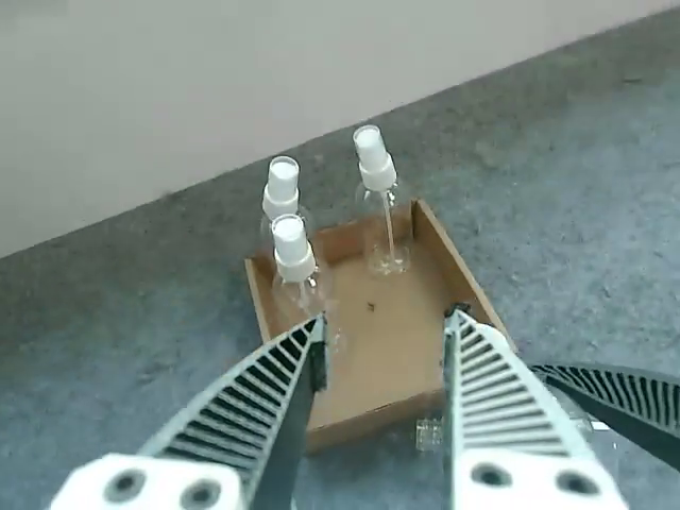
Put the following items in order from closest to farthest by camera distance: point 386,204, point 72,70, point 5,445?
point 386,204
point 5,445
point 72,70

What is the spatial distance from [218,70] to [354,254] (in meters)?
0.208

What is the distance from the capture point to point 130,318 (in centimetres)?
41.7

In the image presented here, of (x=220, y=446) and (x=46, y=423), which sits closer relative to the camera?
(x=220, y=446)

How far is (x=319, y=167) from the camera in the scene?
1.634 ft

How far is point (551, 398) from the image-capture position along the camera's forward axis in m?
0.093

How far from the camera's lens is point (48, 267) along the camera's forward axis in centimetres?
46.9

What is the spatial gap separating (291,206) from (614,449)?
9.90 inches

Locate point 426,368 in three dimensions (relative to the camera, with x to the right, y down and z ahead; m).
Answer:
(0.063, 0.082, 0.345)

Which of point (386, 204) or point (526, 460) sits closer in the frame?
point (526, 460)

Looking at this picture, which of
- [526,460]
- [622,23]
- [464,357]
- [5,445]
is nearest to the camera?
[526,460]

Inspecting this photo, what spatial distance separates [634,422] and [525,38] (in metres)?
0.494

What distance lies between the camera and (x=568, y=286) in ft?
1.212

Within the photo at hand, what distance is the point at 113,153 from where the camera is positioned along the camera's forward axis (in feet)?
1.497

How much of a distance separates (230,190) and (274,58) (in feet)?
0.449

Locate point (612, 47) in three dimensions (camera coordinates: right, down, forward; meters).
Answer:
(0.311, -0.235, 0.547)

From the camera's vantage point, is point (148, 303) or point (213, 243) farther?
point (213, 243)

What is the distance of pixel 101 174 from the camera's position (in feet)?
1.532

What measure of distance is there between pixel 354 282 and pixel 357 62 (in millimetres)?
230

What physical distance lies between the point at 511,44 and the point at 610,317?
0.334 meters

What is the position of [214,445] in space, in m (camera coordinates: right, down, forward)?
(-0.023, 0.035, 0.088)

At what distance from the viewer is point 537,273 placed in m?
0.380

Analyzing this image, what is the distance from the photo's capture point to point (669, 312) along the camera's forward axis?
344mm
